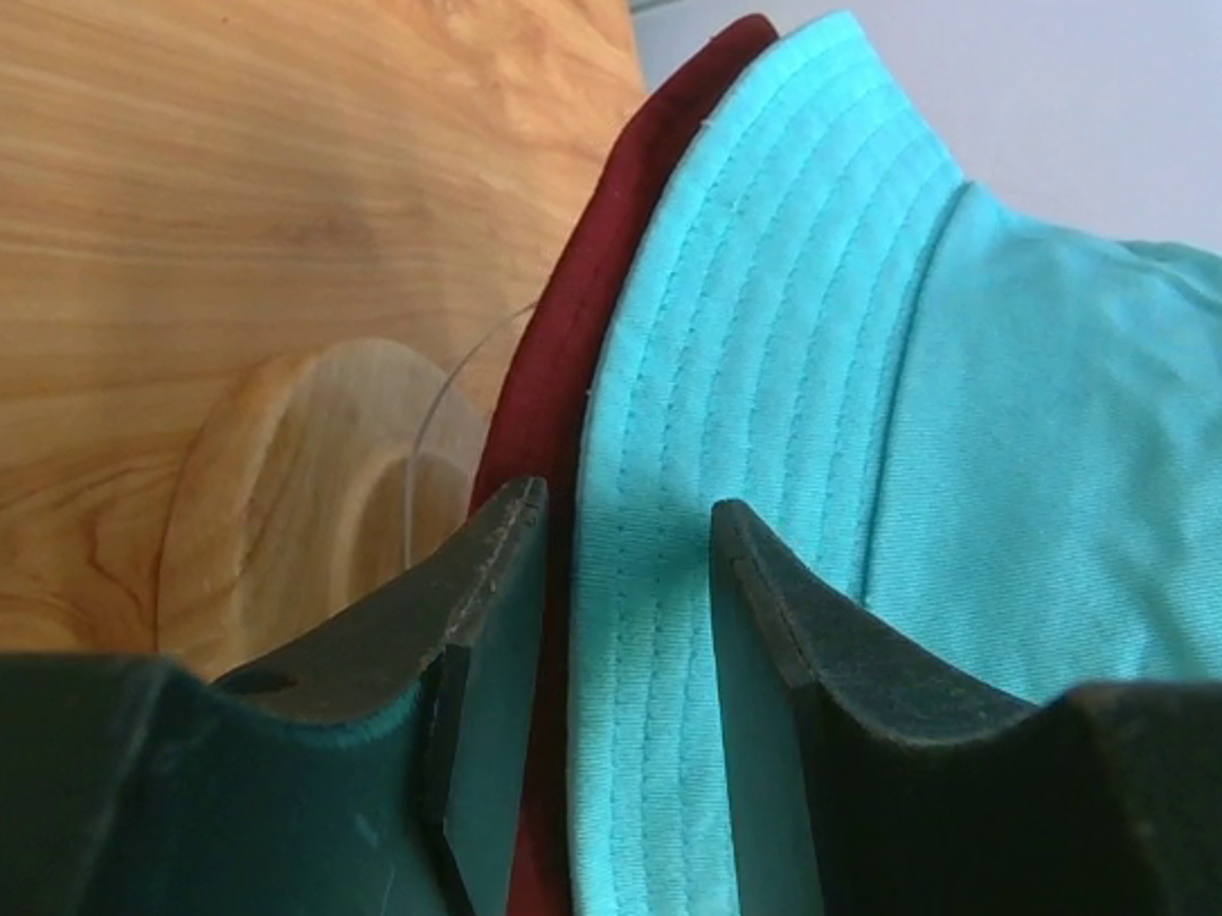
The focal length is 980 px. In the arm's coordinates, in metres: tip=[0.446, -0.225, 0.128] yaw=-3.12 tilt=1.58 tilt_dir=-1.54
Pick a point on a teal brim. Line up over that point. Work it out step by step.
Teal brim: at (674, 408)
Where the gripper would land: (602, 517)
Error right in the image ≈ 0.001 m
Error up in the image ≈ 0.019 m
Image right, in the arm's axes = (cos(yaw), sin(yaw)) = (cos(-3.12), sin(-3.12)) = (-1.000, -0.022)
Image up, in the arm's axes = (-sin(yaw), cos(yaw)) = (0.022, -1.000)
Move = error right · image right + error up · image up = 0.001 · (-1.000, -0.022) + 0.019 · (0.022, -1.000) = (-0.001, -0.019) m
New position = tip + move = (0.446, -0.225) + (-0.001, -0.019) = (0.445, -0.244) m
Length of the move = √((-0.001)² + (-0.019)²) = 0.019 m
Lined up to begin with (within 0.02 m)? 0.019 < 0.02, so yes
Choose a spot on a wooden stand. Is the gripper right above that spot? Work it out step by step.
Wooden stand: at (316, 496)
Where the gripper would land: (602, 517)
Error right in the image ≈ 0.035 m, ignoring height (the point only appears left of the landing spot because of the viewpoint)
Error up in the image ≈ 0.048 m
Image right, in the arm's axes = (cos(yaw), sin(yaw)) = (cos(-3.12), sin(-3.12)) = (-1.000, -0.022)
Image up, in the arm's axes = (-sin(yaw), cos(yaw)) = (0.022, -1.000)
Move = error right · image right + error up · image up = 0.035 · (-1.000, -0.022) + 0.048 · (0.022, -1.000) = (-0.034, -0.049) m
New position = tip + move = (0.446, -0.225) + (-0.034, -0.049) = (0.412, -0.274) m
Length of the move = √((-0.034)² + (-0.049)²) = 0.060 m
Lined up (within 0.02 m)? 0.060 ≥ 0.02, so no
